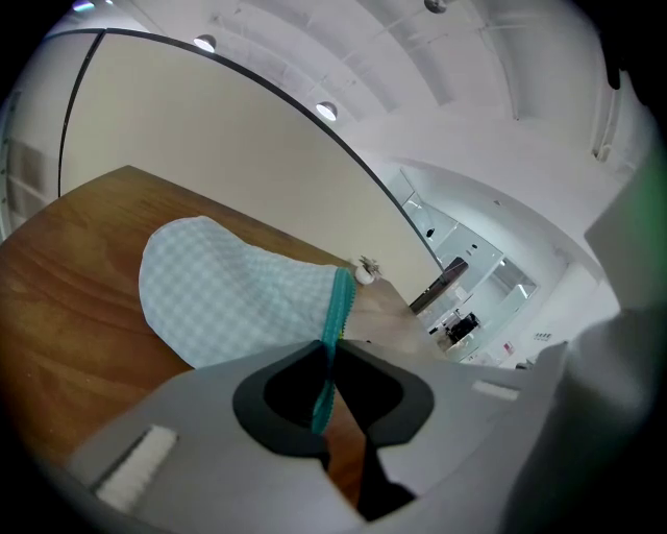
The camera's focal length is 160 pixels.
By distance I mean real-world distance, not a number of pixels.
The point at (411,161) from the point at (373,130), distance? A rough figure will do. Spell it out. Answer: one hundred sixty-nine centimetres
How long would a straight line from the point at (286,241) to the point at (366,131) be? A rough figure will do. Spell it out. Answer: four hundred seventy centimetres
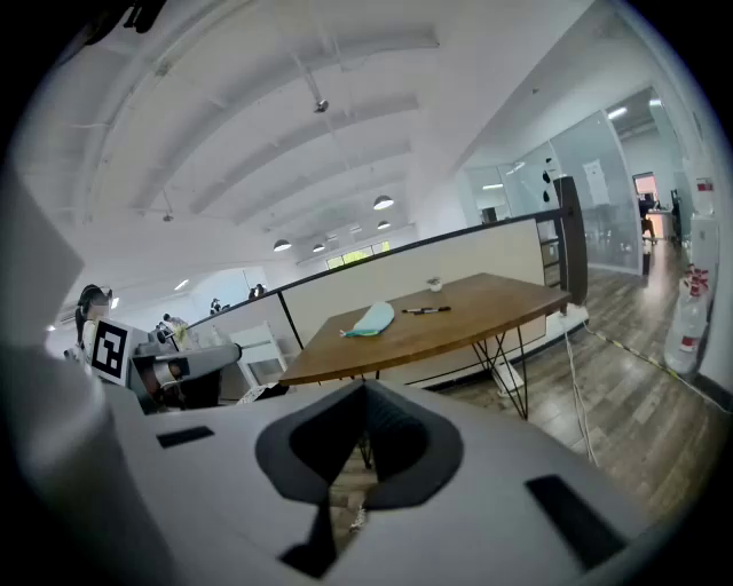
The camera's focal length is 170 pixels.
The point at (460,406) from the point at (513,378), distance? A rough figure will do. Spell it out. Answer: one hundred twenty-nine centimetres
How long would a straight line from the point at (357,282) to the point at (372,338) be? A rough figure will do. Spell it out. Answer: forty-nine centimetres
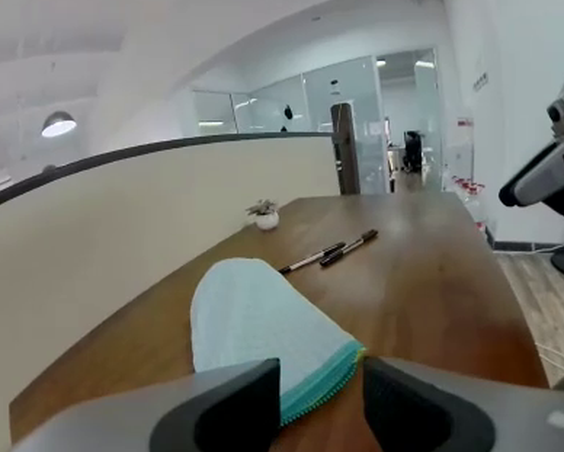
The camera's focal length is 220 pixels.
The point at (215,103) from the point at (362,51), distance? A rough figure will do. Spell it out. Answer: two hundred seventy centimetres
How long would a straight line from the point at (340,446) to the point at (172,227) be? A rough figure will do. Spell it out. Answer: fifty centimetres
